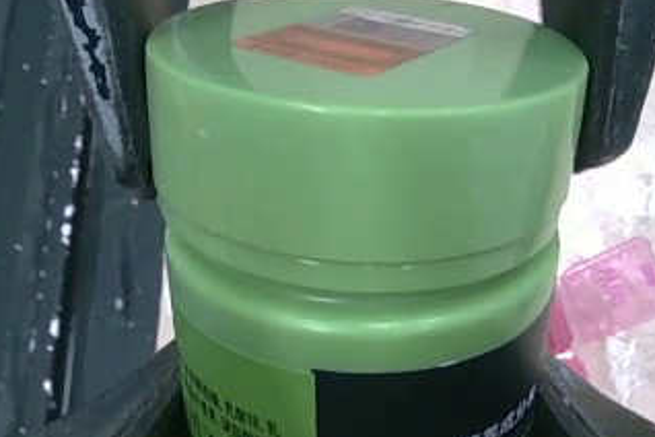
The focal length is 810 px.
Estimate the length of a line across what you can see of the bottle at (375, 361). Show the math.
Physical size ≈ 4.4 cm
Edge pixels: (182, 361), (538, 361)
Size in pixels = 538 - 182 = 356 px
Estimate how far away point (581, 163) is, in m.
0.10
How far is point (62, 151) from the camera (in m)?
0.35
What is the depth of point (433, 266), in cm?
8.3
